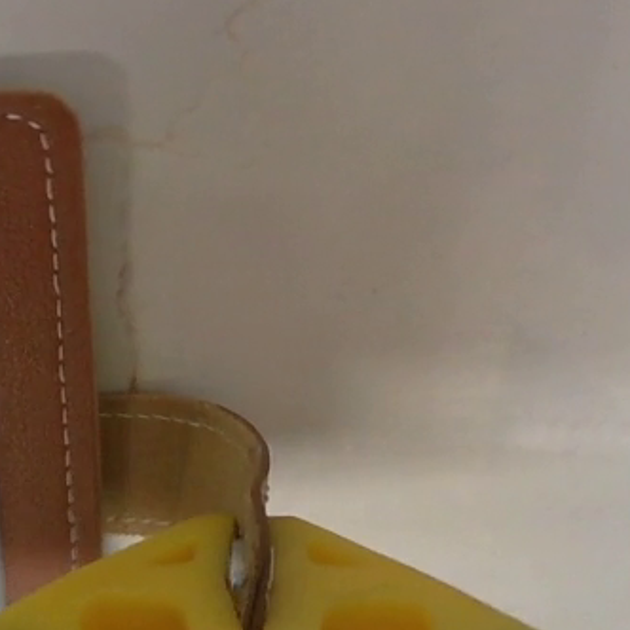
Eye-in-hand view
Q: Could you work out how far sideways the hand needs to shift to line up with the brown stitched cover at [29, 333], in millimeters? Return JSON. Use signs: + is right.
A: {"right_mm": -30}
